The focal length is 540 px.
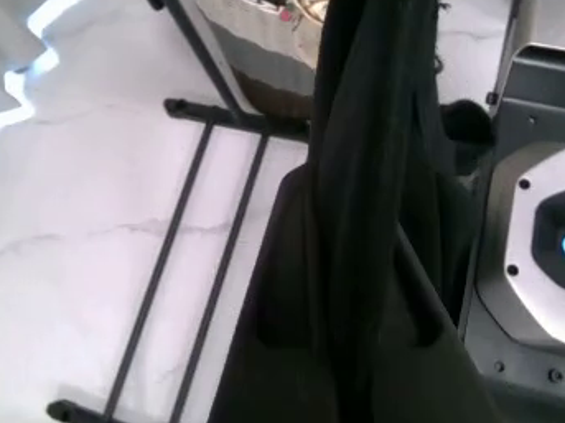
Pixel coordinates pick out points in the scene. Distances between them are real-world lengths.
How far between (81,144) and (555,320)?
1225mm

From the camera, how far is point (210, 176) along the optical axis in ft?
4.049

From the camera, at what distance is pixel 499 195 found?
1.234ft

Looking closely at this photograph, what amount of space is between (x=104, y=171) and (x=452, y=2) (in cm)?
92.4

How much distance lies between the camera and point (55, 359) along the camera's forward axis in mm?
1169

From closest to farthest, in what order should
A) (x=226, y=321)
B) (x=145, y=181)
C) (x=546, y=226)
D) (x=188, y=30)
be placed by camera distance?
1. (x=546, y=226)
2. (x=188, y=30)
3. (x=226, y=321)
4. (x=145, y=181)

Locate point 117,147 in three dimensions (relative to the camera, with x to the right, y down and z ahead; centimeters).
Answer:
(-40.4, -15.9, 131.2)

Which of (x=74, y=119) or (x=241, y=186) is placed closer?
(x=241, y=186)

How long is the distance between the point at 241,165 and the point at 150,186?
0.730 feet

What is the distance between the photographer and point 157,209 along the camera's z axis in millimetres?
1237

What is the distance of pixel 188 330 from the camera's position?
1131mm

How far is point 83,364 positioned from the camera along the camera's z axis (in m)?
1.153

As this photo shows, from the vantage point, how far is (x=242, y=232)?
1.174m

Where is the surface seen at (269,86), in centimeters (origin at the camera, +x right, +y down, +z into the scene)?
(-2.6, -25.4, 107.7)

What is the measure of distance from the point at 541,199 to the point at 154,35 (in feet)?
4.095

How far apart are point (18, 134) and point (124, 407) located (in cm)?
75.3

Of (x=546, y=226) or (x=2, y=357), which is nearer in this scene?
(x=546, y=226)

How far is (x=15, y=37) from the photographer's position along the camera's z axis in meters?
1.350

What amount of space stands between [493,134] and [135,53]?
3.898ft

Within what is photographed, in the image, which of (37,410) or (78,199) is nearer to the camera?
(37,410)

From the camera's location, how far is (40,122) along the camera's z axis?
1376mm

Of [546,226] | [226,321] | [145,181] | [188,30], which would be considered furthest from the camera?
[145,181]

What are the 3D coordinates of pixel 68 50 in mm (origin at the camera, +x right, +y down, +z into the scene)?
(-583, -441, 1440)
